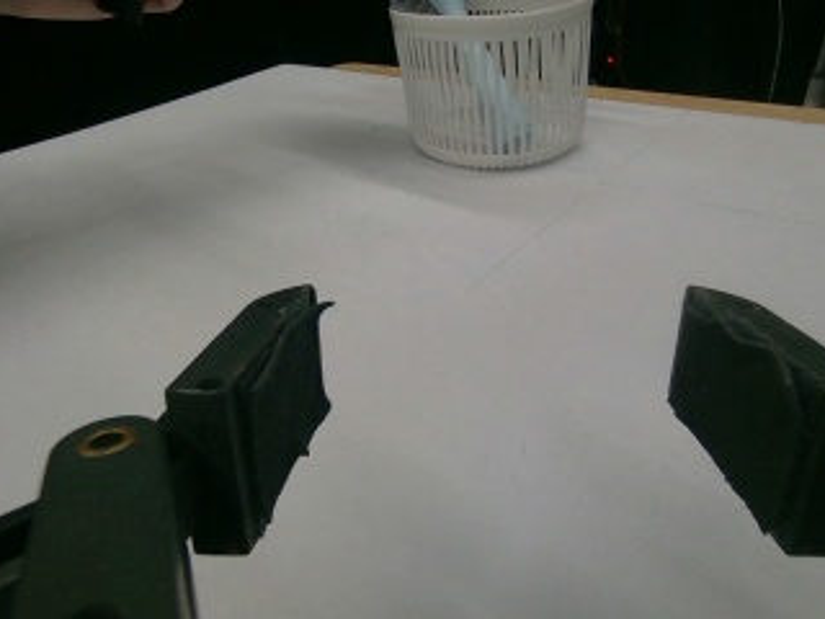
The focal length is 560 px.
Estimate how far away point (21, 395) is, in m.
0.231
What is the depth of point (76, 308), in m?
0.282
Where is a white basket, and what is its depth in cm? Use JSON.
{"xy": [493, 63], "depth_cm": 32.1}
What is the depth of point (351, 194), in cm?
36.0
